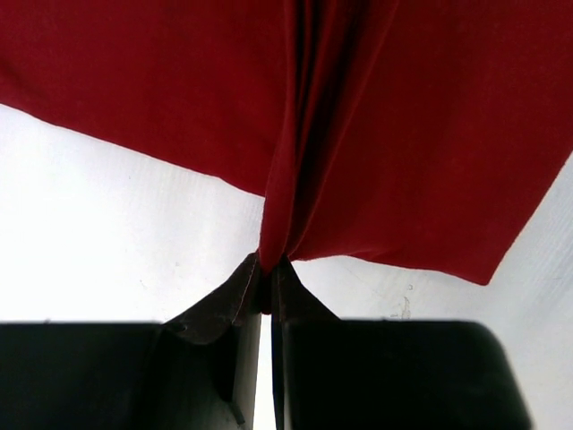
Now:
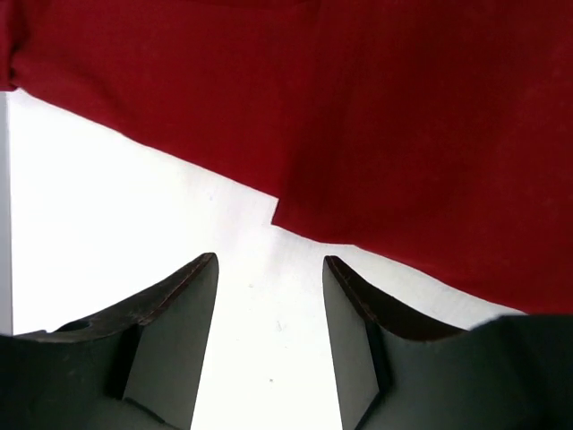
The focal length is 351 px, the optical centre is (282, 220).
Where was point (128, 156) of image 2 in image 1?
[39, 138]
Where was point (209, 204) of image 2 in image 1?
[127, 183]
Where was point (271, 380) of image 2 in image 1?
hidden
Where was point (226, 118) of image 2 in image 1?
[135, 92]
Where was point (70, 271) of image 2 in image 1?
out of view
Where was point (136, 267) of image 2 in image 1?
[59, 257]
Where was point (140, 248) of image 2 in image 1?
[61, 236]
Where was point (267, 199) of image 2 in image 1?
[184, 173]
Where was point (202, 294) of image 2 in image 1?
on the gripper
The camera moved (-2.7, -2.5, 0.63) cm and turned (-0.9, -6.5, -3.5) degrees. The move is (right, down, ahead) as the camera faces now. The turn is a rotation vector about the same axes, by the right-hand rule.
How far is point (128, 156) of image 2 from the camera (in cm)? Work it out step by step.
Match in image 1: (39, 138)
Lens distortion: small
With the camera's turn undone = (39, 138) rotated by (0.9, 6.5, 3.5) degrees = (98, 125)
Disparity in y = 125 − 156 = -31 px
Pixels from centre = 125 − 220 = -95 px
Depth = (focal length × move down − pixels from centre × move ahead) ÷ disparity = (351 × (-2.5) − (-95) × 0.63) ÷ (-31) = (-877.5 − (-59.85)) ÷ (-31) = -817.65 ÷ (-31) = 26.4 cm
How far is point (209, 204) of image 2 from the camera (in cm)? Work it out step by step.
Match in image 1: (127, 183)
Lens distortion: small
With the camera's turn undone = (127, 183) rotated by (0.9, 6.5, 3.5) degrees = (175, 171)
Disparity in x = 175 − 209 = -34 px
Pixels from centre = 175 − 282 = -107 px
Depth = (focal length × move right − pixels from centre × move ahead) ÷ disparity = (351 × (-2.7) − (-107) × 0.63) ÷ (-34) = (-947.7 − (-67.41)) ÷ (-34) = -880.29 ÷ (-34) = 25.9 cm
